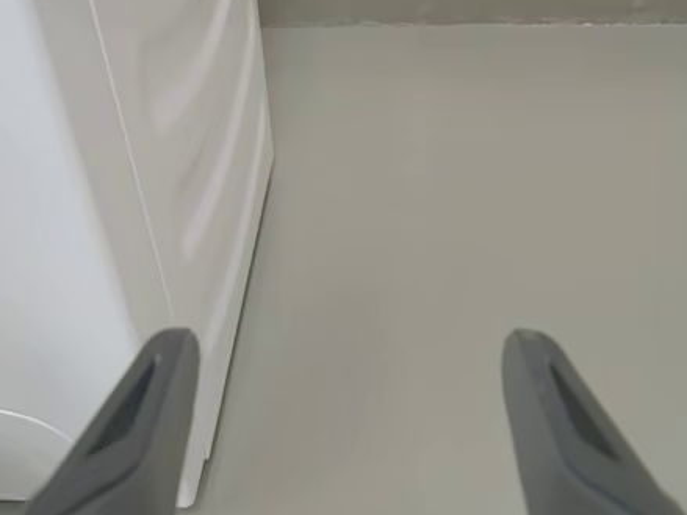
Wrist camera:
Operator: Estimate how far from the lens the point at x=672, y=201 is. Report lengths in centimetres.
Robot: 72.5cm
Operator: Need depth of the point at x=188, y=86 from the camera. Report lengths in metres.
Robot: 0.443m
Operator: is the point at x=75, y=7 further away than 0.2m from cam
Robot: yep
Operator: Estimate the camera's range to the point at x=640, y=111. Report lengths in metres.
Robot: 0.833m
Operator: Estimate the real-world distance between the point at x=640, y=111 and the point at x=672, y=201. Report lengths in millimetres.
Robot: 151mm
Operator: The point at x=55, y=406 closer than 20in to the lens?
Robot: yep
